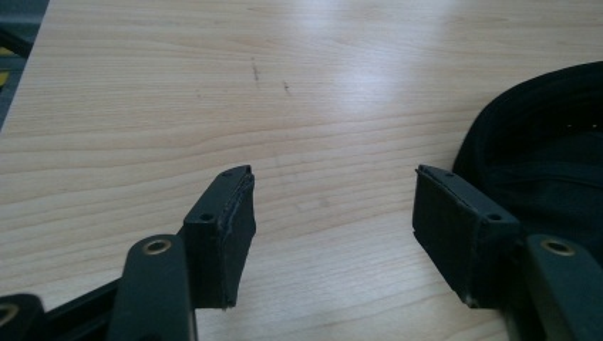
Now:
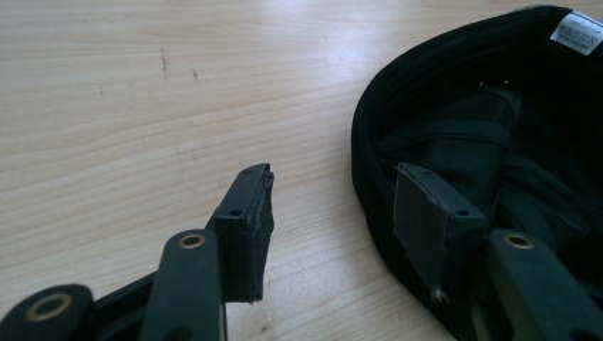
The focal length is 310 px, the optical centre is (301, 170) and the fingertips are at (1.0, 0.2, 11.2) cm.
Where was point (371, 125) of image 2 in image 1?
[479, 159]
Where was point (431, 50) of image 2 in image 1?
[537, 88]
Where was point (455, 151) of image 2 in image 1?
[566, 194]
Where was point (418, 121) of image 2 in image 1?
[521, 159]
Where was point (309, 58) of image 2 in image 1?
[394, 82]
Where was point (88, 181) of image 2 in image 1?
[193, 185]
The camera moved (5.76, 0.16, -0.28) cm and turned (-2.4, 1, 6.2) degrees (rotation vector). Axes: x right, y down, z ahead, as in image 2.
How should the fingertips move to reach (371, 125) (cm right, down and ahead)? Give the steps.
Same point in image 1: (479, 159)
Lens distortion: small
Corrected for the turn = (479, 159) rotated by (2.4, -1, -6.2) degrees = (470, 127)
Disparity in x = 470 - 371 = 99 px
Pixels from centre = 470 - 301 = 169 px
Depth = (focal length * move right - pixels from centre * move ahead) / disparity = (310 * 5.76 - 169 * (-0.28)) / 99 = (1785.6 - (-47.32)) / 99 = 1832.92 / 99 = 18.5 cm
Right of the camera = (x - centre x) * depth / focal length = (371 - 301) * 18.5 / 310 = 4.2 cm
Down from the camera = (y - centre y) * depth / focal length = (125 - 170) * 18.5 / 310 = -2.7 cm
From the fingertips = (right, down, depth) - fingertips = (4.2, -2.7, 18.5) - (1.0, 0.2, 11.2) = (3.2, -2.9, 7.3) cm
If I closed now, would that point be between the fingertips? no
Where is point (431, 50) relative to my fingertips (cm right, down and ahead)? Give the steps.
Same point in image 1: (537, 88)
Lens distortion: small
Corrected for the turn = (537, 88) rotated by (2.4, -1, -6.2) degrees = (521, 50)
Disparity in x = 521 - 431 = 90 px
Pixels from centre = 521 - 301 = 220 px
Depth = (focal length * move right - pixels from centre * move ahead) / disparity = (310 * 5.76 - 220 * (-0.28)) / 90 = (1785.6 - (-61.6)) / 90 = 1847.2 / 90 = 20.5 cm
Right of the camera = (x - centre x) * depth / focal length = (431 - 301) * 20.5 / 310 = 8.6 cm
Down from the camera = (y - centre y) * depth / focal length = (50 - 170) * 20.5 / 310 = -7.9 cm
From the fingertips = (right, down, depth) - fingertips = (8.6, -7.9, 20.5) - (1.0, 0.2, 11.2) = (7.6, -8.1, 9.3) cm
If I closed now, would that point be between the fingertips? no
